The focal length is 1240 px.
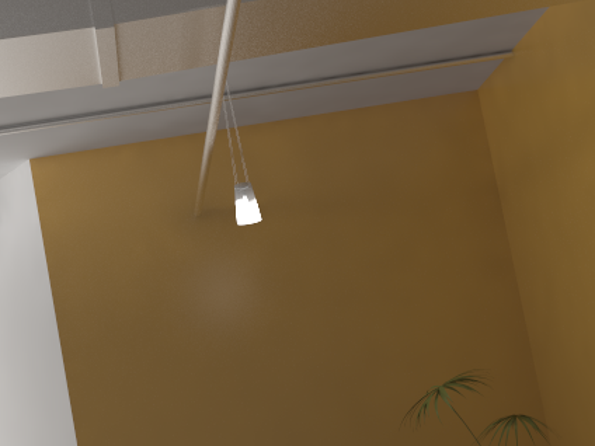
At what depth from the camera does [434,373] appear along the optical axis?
10.8 m

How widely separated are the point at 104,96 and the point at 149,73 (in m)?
2.01

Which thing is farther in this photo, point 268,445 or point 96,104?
point 268,445

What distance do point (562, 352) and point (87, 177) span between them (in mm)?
4291

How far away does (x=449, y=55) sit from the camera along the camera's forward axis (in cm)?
1011

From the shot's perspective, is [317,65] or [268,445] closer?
[317,65]

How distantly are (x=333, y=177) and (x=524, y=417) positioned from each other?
353 centimetres

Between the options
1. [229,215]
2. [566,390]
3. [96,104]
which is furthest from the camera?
[229,215]

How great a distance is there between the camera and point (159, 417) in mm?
10486

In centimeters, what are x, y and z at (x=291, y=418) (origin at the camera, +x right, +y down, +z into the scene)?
(-5, 168, 1062)

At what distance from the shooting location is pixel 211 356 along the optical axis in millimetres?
10639

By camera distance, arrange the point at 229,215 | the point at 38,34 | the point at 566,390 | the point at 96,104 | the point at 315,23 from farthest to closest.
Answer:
the point at 229,215
the point at 566,390
the point at 96,104
the point at 315,23
the point at 38,34

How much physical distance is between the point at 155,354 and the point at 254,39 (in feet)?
13.3

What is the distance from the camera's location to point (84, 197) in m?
10.8

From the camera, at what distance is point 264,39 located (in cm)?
734

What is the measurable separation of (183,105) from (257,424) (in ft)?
9.15

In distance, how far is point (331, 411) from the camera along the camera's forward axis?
35.0 ft

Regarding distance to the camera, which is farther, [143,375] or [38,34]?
[143,375]

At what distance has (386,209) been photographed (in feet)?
36.3

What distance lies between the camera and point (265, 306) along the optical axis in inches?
424

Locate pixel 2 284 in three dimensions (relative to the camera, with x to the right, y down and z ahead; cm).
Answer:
(-271, 56, 1136)

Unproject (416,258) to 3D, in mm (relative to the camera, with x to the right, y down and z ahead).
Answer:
(1045, 319, 11008)

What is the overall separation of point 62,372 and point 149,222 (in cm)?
149
